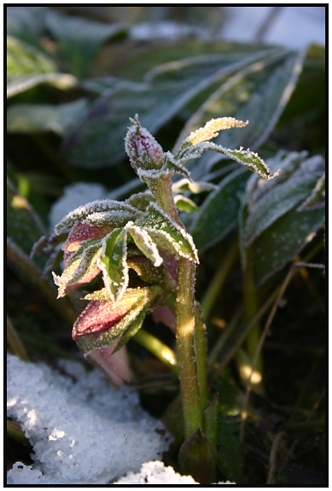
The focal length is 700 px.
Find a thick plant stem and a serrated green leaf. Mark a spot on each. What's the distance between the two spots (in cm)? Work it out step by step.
Thick plant stem: at (187, 348), depth ≈ 24.9 cm
Serrated green leaf: at (147, 104), depth ≈ 39.8 cm
Offset across the image ≈ 11.8 cm
Depth offset = 39.8 − 24.9 = 14.9 cm
Distance = √(offset across the image² + depth offset²) = √(11.8² + 14.9²) = 19.0 cm
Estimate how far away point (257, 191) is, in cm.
32.0
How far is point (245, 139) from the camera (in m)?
0.348
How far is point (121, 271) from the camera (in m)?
0.223
